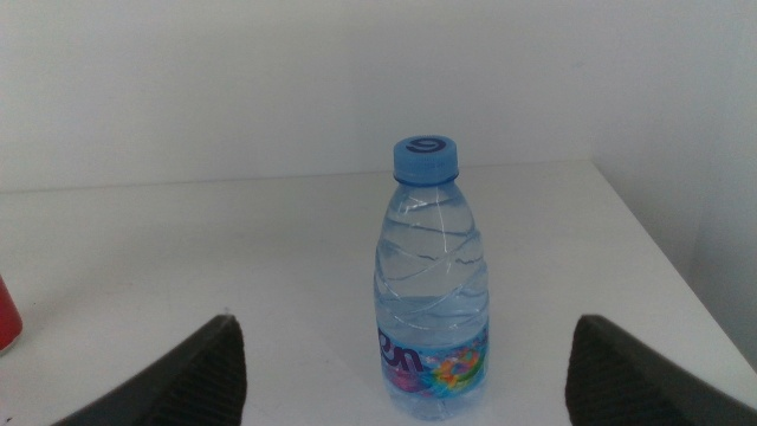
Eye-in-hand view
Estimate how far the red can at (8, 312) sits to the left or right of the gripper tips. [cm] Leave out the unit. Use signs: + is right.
-28.8
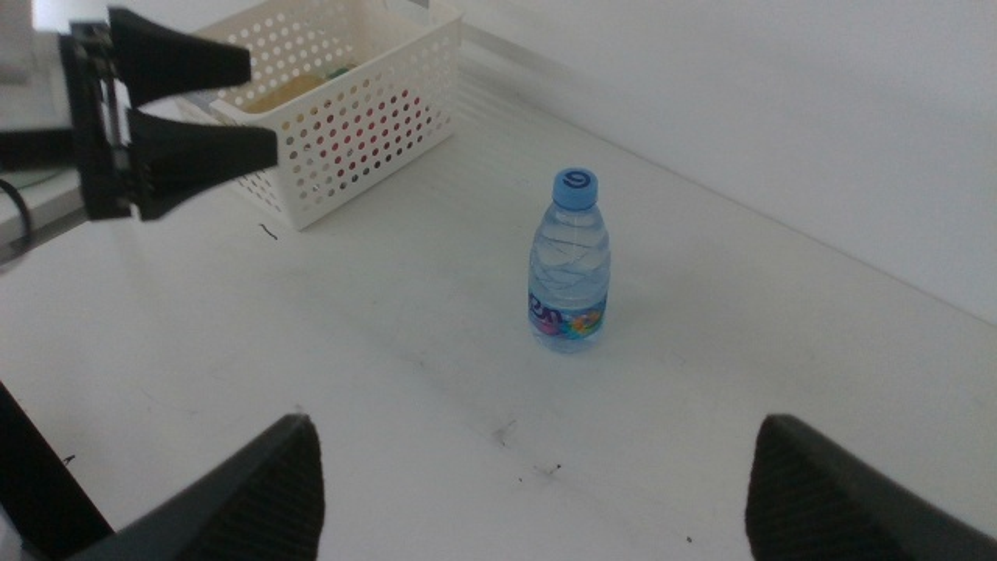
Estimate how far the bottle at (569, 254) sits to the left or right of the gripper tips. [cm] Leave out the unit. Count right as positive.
+4.4
